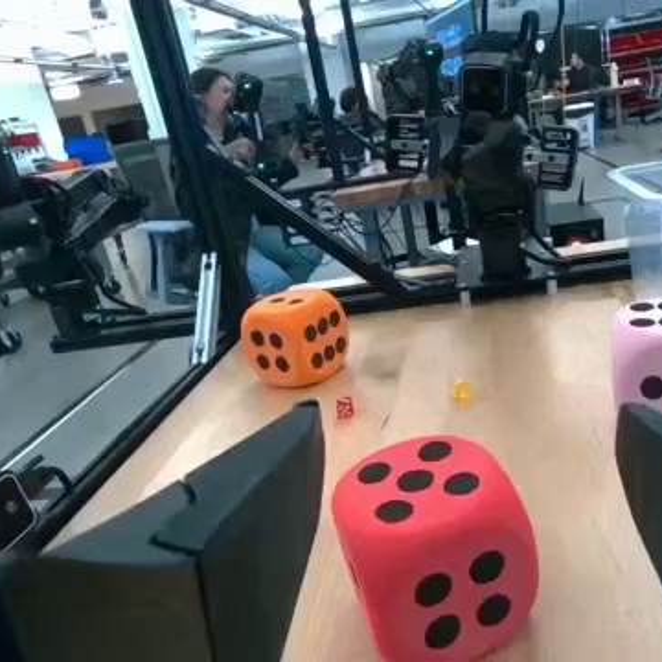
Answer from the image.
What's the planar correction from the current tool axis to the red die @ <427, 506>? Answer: 8mm left, then 110mm down
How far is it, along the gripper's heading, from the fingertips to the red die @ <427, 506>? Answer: 122mm
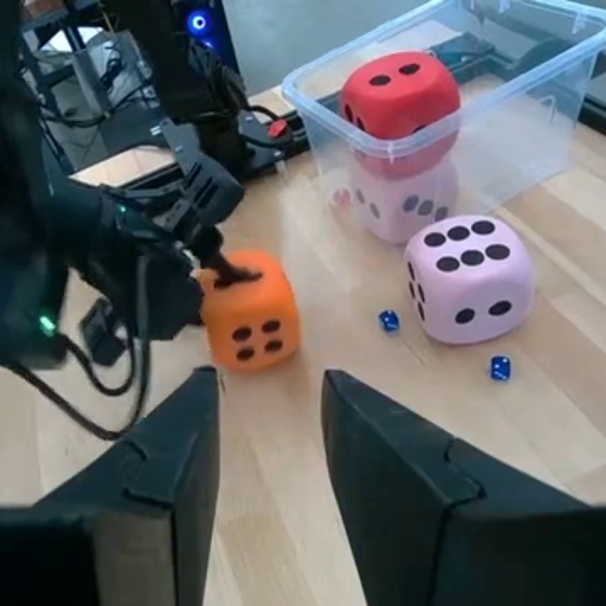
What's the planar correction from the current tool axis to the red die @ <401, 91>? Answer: 134mm right, then 58mm up
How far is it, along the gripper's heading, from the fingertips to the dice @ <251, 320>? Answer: 320mm
